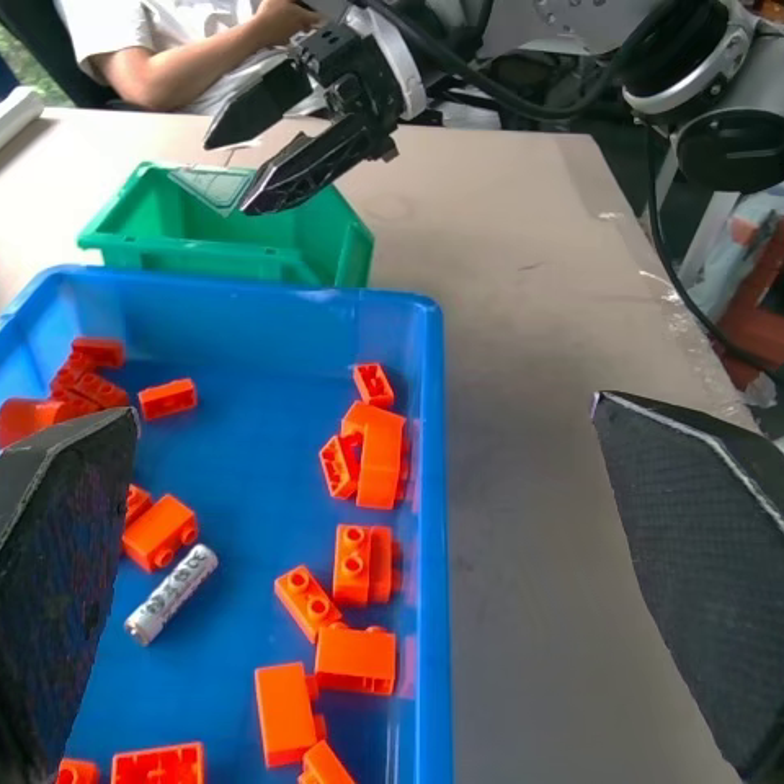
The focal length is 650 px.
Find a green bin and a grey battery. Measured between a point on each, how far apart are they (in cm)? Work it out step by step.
Green bin: pixel (165, 208), depth ≈ 45.3 cm
Grey battery: pixel (147, 621), depth ≈ 25.4 cm
Gap in the image plane ≈ 22.4 cm
Depth gap = 45.3 - 25.4 = 19.9 cm
Total distance = √(gap in the image plane² + depth gap²) = √(22.4² + 19.9²) = 30.0 cm
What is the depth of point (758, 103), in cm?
32.9
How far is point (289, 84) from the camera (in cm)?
36.3
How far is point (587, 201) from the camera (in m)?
0.572
